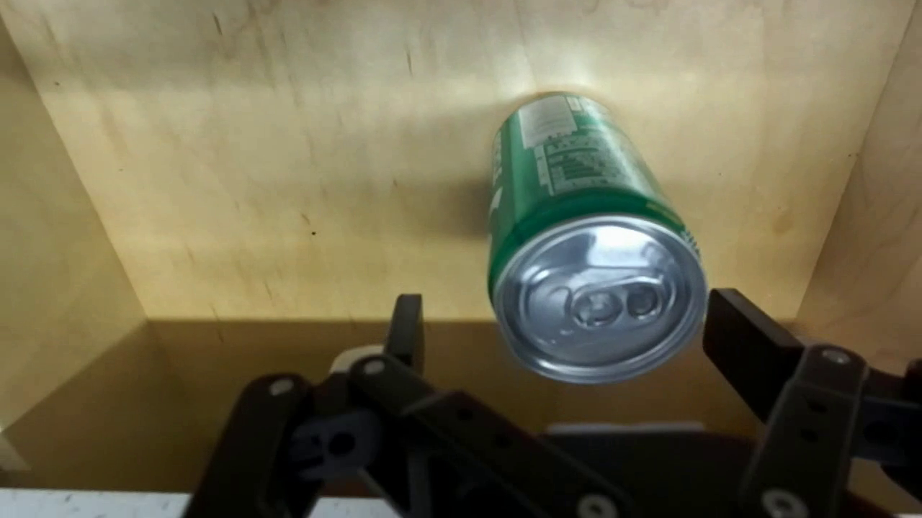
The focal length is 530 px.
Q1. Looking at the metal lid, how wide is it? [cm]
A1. 5.2

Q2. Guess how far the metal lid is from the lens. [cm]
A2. 13.3

